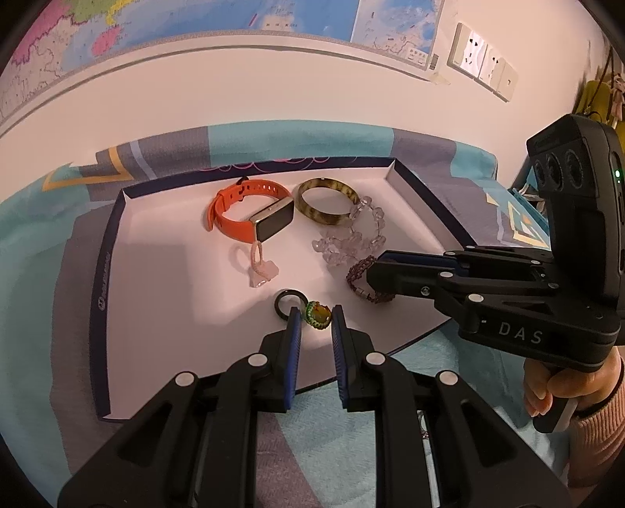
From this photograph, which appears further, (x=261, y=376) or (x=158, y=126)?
(x=158, y=126)

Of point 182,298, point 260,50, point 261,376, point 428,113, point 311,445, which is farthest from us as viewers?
point 428,113

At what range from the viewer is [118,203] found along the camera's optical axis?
15.1cm

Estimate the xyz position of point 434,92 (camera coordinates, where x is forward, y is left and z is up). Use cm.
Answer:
(28.7, -19.4, 25.8)

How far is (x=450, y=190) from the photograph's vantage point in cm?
30.4

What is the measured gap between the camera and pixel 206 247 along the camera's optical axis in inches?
6.72

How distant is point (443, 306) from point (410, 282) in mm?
25

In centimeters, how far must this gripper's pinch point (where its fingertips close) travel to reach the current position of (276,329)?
2.9

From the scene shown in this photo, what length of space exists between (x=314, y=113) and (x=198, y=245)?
0.215 m

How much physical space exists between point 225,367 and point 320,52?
12.31 inches

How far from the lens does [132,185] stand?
0.535 ft

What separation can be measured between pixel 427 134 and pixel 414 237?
0.825 ft

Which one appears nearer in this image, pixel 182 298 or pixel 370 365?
pixel 370 365

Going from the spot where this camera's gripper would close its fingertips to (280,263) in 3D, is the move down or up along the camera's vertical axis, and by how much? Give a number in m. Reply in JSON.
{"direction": "up", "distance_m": 0.027}

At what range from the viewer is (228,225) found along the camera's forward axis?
170mm

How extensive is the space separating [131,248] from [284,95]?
229mm

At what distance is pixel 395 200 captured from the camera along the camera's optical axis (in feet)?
0.839

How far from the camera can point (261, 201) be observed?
21.4cm

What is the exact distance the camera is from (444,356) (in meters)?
0.146

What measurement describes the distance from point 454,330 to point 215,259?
194 mm

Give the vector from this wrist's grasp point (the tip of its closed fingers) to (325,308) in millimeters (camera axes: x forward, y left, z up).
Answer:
(-7, -6, 5)

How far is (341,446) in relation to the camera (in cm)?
10.2

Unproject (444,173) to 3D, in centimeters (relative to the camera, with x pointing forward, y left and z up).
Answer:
(38.5, -24.3, 14.7)

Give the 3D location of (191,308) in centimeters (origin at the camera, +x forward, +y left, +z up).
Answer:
(13.9, 7.9, -3.7)

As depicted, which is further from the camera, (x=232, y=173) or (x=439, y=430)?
(x=232, y=173)

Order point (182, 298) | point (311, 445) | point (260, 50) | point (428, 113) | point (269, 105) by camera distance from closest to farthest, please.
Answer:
point (311, 445)
point (182, 298)
point (260, 50)
point (269, 105)
point (428, 113)

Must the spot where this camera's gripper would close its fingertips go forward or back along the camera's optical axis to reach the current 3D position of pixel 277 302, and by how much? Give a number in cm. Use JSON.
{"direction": "forward", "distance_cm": 2.1}
